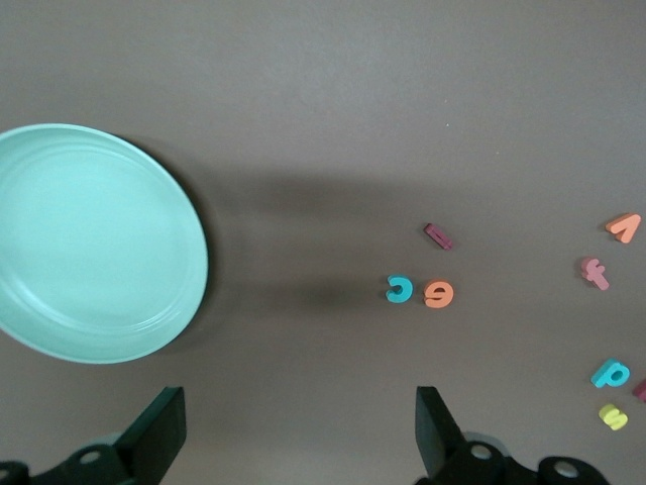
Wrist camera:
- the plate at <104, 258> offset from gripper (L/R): Left 178 mm
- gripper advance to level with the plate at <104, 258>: 169 mm
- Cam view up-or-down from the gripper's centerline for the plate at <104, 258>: Up
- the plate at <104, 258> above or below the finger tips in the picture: Above
